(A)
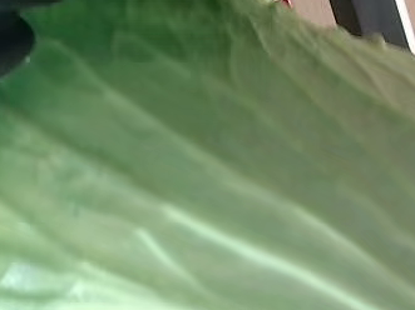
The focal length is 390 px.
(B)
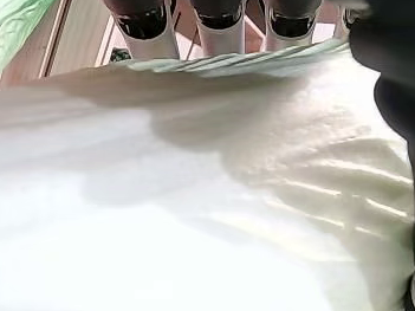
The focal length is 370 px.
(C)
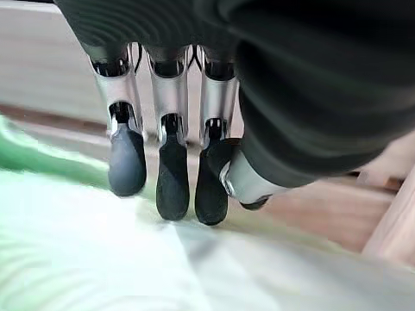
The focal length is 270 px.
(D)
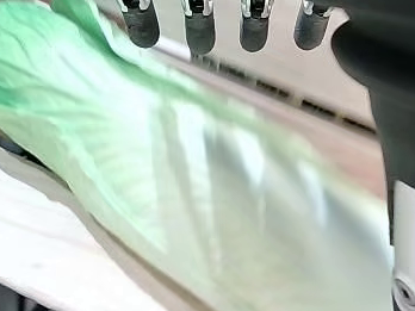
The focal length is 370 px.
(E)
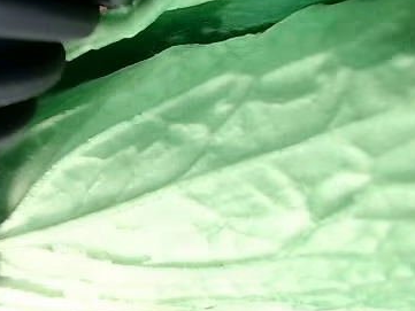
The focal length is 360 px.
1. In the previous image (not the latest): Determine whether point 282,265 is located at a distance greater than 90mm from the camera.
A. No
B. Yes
B. Yes
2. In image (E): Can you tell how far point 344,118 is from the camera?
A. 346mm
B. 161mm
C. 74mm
C. 74mm
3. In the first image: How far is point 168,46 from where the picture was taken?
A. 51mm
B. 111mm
B. 111mm
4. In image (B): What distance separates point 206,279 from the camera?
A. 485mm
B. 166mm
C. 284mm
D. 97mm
D. 97mm
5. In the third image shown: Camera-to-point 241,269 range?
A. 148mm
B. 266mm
A. 148mm
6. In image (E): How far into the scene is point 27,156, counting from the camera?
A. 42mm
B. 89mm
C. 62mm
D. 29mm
B. 89mm
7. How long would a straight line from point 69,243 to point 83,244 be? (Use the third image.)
9mm
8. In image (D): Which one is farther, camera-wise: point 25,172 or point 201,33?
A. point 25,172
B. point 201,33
A. point 25,172
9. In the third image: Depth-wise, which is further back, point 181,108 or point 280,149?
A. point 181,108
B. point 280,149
A. point 181,108
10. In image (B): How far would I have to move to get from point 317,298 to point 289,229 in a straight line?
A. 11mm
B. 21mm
B. 21mm
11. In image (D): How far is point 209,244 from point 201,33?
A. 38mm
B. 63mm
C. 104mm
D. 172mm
C. 104mm
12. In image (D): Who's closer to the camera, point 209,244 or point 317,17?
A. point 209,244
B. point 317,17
B. point 317,17
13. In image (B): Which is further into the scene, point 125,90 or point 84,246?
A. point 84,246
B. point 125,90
B. point 125,90
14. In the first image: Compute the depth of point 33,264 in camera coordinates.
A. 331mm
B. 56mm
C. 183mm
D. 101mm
D. 101mm
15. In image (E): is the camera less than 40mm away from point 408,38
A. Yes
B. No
B. No
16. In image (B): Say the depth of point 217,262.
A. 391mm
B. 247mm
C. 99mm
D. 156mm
C. 99mm
